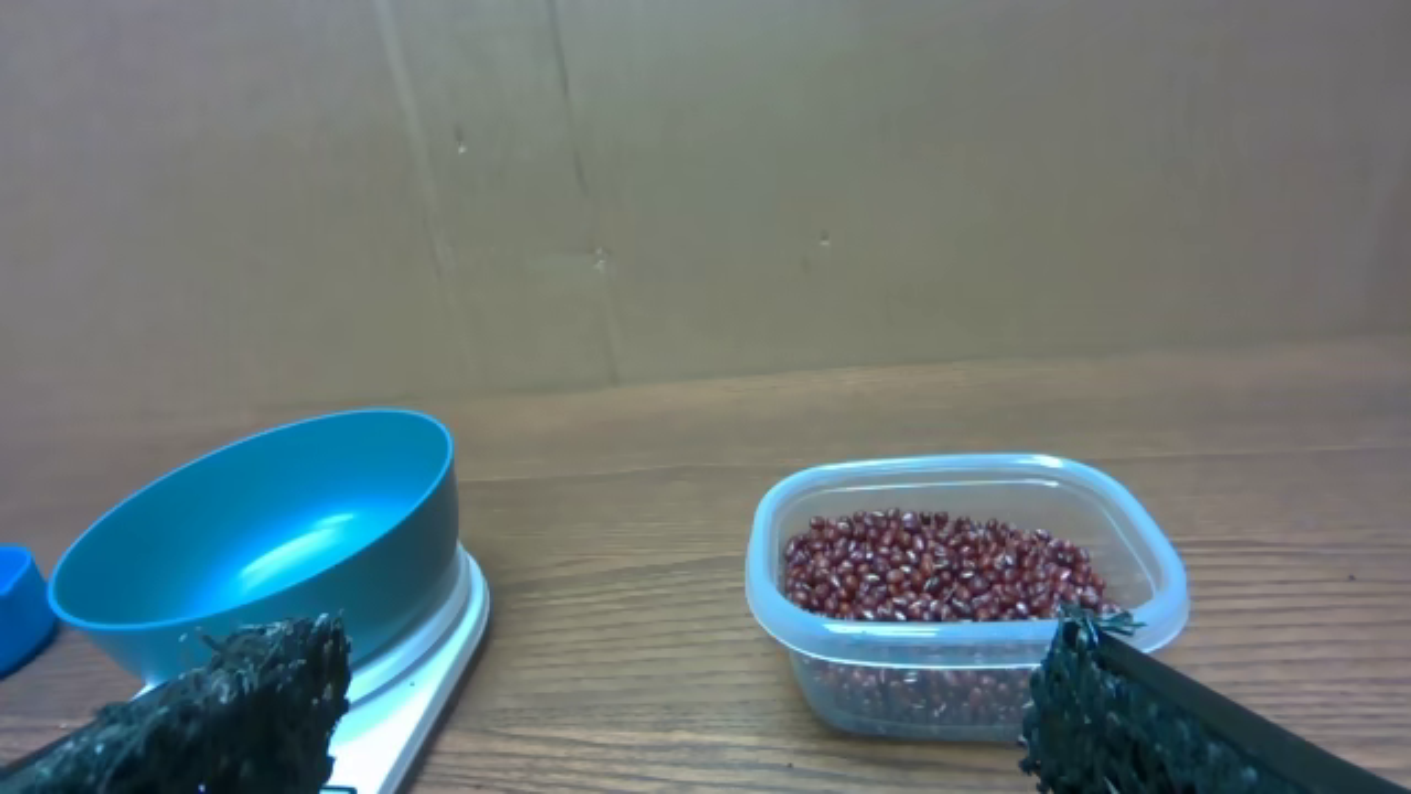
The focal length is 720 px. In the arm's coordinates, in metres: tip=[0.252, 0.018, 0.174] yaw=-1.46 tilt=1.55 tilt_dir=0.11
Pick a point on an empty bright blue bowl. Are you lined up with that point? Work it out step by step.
Empty bright blue bowl: at (263, 548)
Where the gripper would land if lowered vertically: below the image
Gap right in the image: about -0.259 m
Gap up in the image: about 0.239 m
Image right, in the arm's axes = (cos(yaw), sin(yaw)) = (cos(-1.46), sin(-1.46)) = (0.111, -0.994)
Image up, in the arm's axes = (-sin(yaw), cos(yaw)) = (0.994, 0.111)
Move = gap right * image right + gap up * image up = -0.259 * (0.111, -0.994) + 0.239 * (0.994, 0.111) = (0.209, 0.284) m
Target = tip + move = (0.252, 0.018) + (0.209, 0.284) = (0.461, 0.302) m
Distance to move = sqrt(0.209^2 + 0.284^2) = 0.353 m
Lined up (within 0.02 m)? 0.353 >= 0.02, so no
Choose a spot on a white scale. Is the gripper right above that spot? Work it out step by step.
White scale: at (431, 649)
Where the gripper would land if lowered vertically: below the image
Gap right in the image: about -0.148 m
Gap up in the image: about 0.176 m
Image right, in the arm's axes = (cos(yaw), sin(yaw)) = (cos(-1.46), sin(-1.46)) = (0.111, -0.994)
Image up, in the arm's axes = (-sin(yaw), cos(yaw)) = (0.994, 0.111)
Move = gap right * image right + gap up * image up = -0.148 * (0.111, -0.994) + 0.176 * (0.994, 0.111) = (0.159, 0.167) m
Target = tip + move = (0.252, 0.018) + (0.159, 0.167) = (0.411, 0.185) m
Distance to move = sqrt(0.159^2 + 0.167^2) = 0.231 m
Lined up (within 0.02 m)? 0.231 >= 0.02, so no
